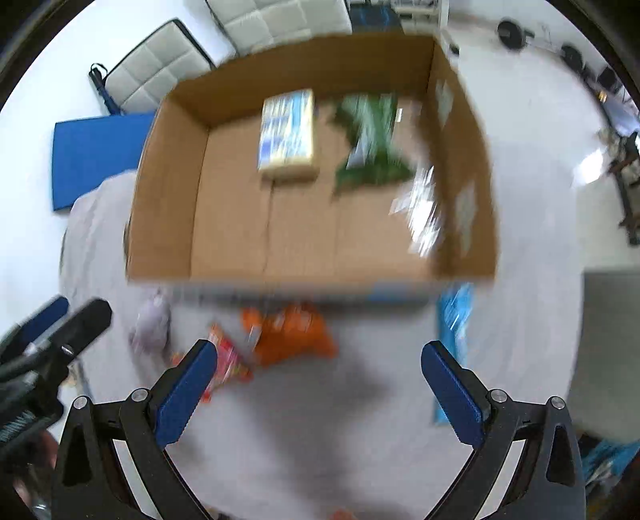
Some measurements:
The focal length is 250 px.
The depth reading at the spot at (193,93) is 22.3 centimeters.
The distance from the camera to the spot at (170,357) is 29.9 centimeters.
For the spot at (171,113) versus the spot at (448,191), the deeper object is the spot at (171,113).
